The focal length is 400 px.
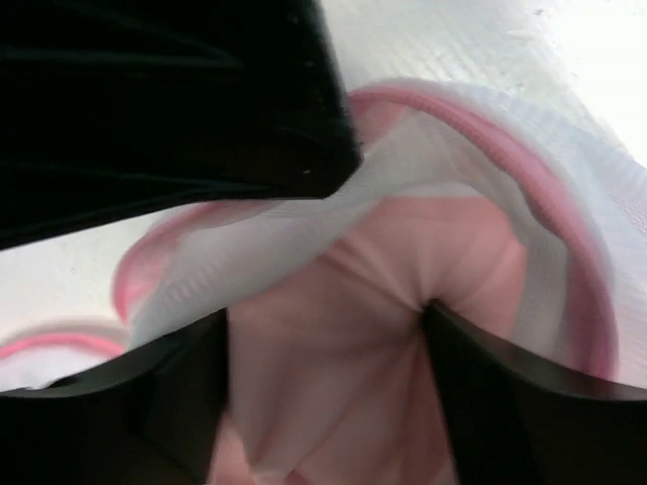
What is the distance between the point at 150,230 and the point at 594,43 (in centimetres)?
17.7

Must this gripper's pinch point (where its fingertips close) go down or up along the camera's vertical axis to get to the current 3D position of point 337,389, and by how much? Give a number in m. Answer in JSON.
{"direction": "down", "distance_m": 0.030}

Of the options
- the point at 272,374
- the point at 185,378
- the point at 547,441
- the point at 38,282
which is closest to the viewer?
the point at 547,441

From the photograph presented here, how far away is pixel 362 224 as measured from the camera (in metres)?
0.134

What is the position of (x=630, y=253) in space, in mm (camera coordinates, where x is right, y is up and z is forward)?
(110, -2, 145)

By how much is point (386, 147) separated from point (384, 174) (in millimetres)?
11

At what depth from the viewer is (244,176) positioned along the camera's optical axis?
61mm

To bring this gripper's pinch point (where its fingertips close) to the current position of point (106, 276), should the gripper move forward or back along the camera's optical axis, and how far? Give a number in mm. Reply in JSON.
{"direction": "forward", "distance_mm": 26}

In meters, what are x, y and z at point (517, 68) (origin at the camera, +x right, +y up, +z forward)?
(0.064, 0.062, 0.135)

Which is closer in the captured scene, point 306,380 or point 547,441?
point 547,441

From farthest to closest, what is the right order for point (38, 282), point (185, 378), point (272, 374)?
point (38, 282)
point (272, 374)
point (185, 378)

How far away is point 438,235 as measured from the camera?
5.32 inches

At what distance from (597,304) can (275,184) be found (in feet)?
0.457

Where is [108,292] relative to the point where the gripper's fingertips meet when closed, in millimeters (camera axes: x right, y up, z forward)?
(-99, -2, 28)

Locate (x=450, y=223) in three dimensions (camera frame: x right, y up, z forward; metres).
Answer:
(0.041, 0.009, 0.136)

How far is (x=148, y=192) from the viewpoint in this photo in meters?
0.053

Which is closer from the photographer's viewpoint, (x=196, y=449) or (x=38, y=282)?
(x=196, y=449)

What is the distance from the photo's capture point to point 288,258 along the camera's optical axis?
131 mm

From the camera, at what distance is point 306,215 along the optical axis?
13.4 cm

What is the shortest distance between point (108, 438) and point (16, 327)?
16.8cm

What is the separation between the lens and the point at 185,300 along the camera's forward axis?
0.431ft

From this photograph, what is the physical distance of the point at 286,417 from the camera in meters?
0.136

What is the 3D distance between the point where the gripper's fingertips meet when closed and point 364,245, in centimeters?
2.8

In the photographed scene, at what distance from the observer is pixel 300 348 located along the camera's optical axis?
0.442 ft

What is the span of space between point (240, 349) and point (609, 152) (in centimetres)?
14.6

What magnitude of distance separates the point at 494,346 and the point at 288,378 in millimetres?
69
